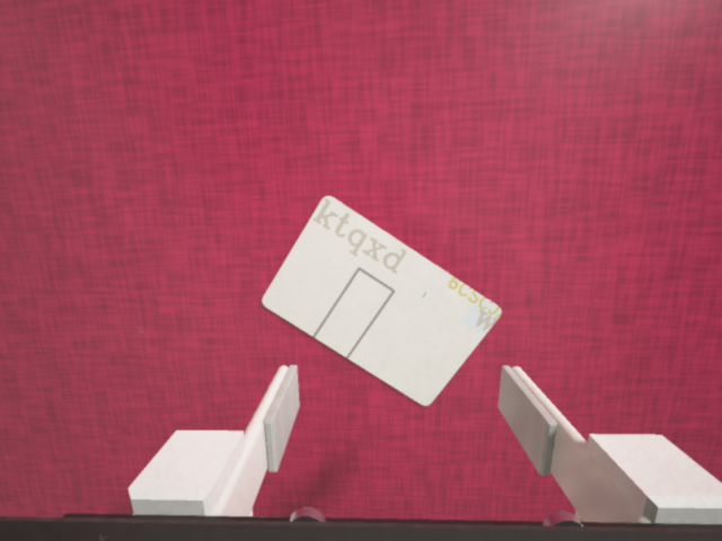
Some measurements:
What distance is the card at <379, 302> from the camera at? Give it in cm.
12.9 centimetres

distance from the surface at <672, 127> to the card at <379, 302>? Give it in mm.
124 millimetres

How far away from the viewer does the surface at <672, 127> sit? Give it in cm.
11.2 centimetres

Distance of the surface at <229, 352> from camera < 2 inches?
No

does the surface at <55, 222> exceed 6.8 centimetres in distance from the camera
Yes

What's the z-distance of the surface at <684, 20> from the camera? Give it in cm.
10.5 centimetres

